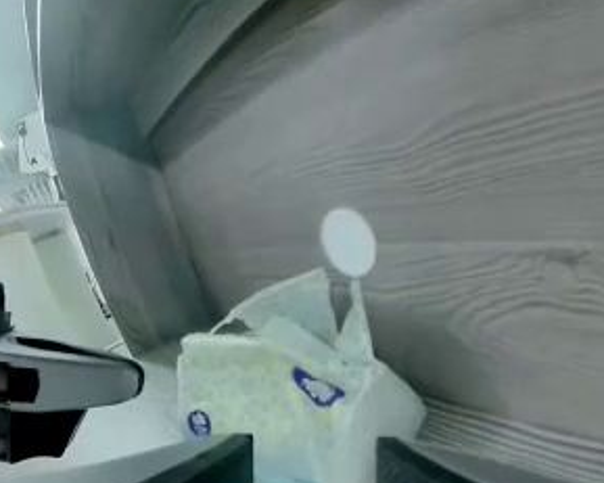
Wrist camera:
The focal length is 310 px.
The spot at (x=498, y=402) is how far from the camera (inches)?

~6.0 in

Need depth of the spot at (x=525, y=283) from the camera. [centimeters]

~13.0 cm

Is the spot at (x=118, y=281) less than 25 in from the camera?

yes

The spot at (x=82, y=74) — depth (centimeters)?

~27.2 cm

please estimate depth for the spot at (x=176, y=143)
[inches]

~13.9 in

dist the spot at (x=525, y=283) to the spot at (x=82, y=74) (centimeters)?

~40.7 cm

